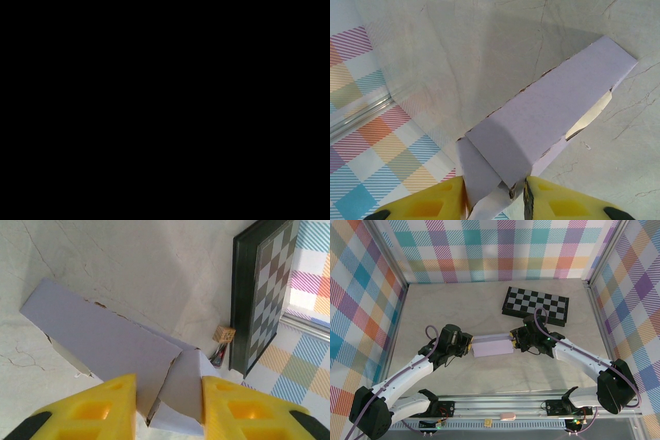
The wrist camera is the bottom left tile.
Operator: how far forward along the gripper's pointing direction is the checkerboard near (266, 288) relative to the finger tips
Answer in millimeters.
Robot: Only counting the approach direction, the checkerboard near (266, 288) is forward of the fingertip plane by 332 mm.
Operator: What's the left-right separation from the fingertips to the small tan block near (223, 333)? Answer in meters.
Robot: The side-to-side move that centers the gripper on the small tan block near (223, 333) is 0.105 m to the right.
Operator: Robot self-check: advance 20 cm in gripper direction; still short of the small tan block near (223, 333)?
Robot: yes
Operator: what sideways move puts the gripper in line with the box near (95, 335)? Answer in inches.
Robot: Measured left/right from the fingertips, the box near (95, 335) sits 1.6 in to the left.
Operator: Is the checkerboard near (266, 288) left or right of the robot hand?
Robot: Relative to the gripper, the checkerboard near (266, 288) is on the right.
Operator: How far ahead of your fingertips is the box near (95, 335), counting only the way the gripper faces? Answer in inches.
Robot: Along the tool axis, the box near (95, 335) sits beyond the tool tip by 1.4 in.
